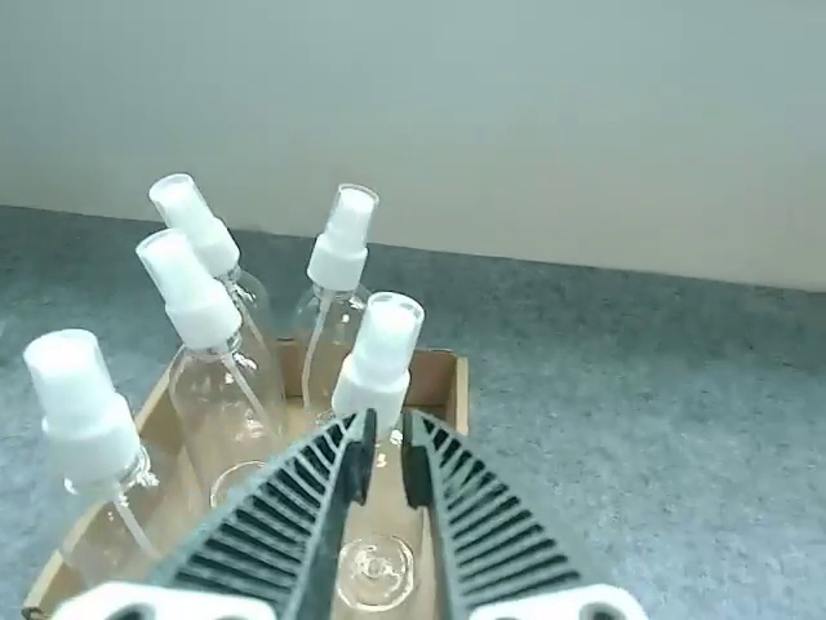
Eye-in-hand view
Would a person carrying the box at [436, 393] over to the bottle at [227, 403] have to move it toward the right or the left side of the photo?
left
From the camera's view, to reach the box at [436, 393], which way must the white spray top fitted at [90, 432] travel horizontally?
right
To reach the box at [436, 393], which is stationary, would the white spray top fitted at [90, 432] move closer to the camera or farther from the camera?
farther
